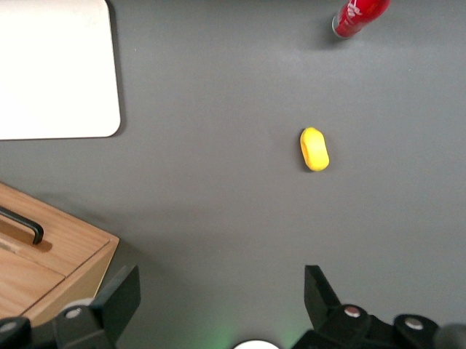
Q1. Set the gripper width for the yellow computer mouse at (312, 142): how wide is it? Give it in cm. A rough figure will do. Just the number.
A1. 4

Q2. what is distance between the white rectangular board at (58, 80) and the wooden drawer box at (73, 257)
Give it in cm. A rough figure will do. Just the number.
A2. 34

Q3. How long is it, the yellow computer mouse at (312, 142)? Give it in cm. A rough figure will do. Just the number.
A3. 8

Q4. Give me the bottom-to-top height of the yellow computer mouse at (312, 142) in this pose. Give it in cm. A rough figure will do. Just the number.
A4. 5

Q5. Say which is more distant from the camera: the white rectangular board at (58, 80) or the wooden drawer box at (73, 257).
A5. white rectangular board

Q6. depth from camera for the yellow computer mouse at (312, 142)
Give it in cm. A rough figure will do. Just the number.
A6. 52

